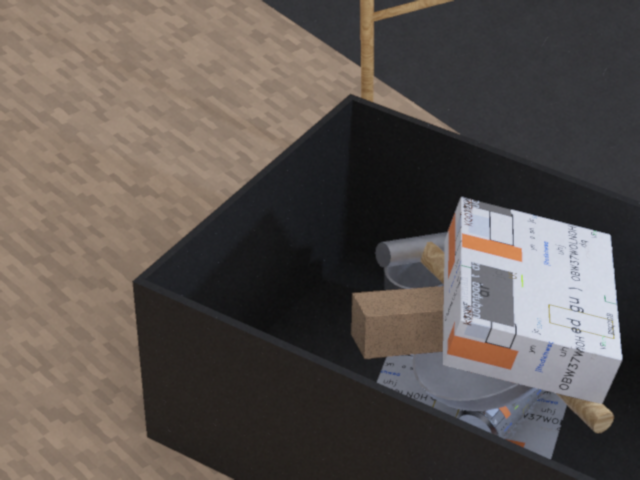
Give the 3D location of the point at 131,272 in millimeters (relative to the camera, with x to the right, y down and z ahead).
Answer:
(-224, 39, 2563)

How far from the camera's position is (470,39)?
13.352ft

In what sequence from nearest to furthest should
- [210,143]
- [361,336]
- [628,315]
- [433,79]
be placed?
[361,336] < [628,315] < [210,143] < [433,79]

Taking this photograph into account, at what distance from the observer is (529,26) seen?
13.455 ft

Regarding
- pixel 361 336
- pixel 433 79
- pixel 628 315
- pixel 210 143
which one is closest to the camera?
pixel 361 336

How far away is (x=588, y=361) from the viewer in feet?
6.929

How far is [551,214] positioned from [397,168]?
20.1 centimetres

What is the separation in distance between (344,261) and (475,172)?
0.243 metres

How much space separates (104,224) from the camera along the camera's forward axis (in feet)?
8.649

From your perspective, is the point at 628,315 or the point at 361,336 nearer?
the point at 361,336

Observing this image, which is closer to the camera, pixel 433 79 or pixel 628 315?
pixel 628 315

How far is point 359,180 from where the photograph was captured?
2.516 meters

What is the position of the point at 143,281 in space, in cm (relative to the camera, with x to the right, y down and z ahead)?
(-18.0, 4.2, 220.4)

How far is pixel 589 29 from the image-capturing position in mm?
4089

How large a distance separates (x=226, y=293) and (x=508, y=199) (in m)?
0.329

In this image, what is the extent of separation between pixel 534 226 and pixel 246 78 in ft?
2.398

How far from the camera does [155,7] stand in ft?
9.904

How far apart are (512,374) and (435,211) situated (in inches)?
15.15

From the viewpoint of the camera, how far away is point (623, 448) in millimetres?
2311

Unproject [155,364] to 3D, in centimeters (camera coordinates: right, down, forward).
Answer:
(-17.2, 13.0, 225.9)

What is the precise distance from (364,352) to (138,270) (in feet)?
1.448

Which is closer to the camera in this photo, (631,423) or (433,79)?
(631,423)

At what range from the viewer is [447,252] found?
2.258 m
